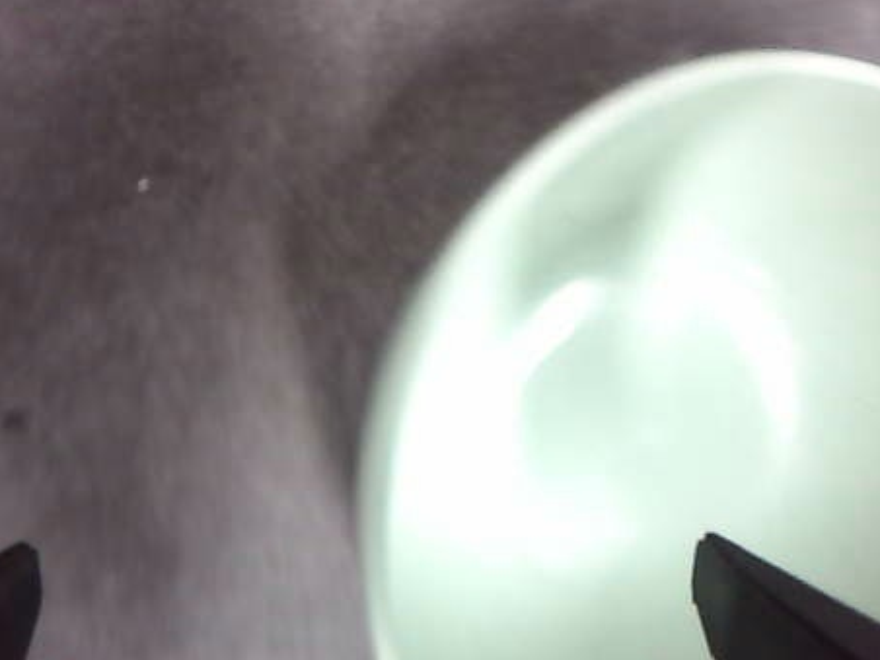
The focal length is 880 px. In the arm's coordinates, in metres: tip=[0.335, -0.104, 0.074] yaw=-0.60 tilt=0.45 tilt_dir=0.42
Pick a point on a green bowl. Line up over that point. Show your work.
Green bowl: pixel (699, 322)
Spot straight below the gripper: (373, 560)
Error right in the picture ≈ 0.079 m
Error up in the picture ≈ 0.036 m
Picture right, in the arm's axes = (cos(yaw), sin(yaw)) = (cos(-0.60), sin(-0.60)) = (0.825, -0.565)
Picture up, in the arm's axes = (-sin(yaw), cos(yaw)) = (0.565, 0.825)
Move = error right × picture right + error up × picture up = 0.079 × (0.825, -0.565) + 0.036 × (0.565, 0.825) = (0.086, -0.015) m
New position = tip + move = (0.335, -0.104) + (0.086, -0.015) = (0.421, -0.119) m
Length of the move = √(0.086² + (-0.015)²) = 0.087 m
Lined up before moving (within 0.02 m)? 0.087 ≥ 0.02, so no
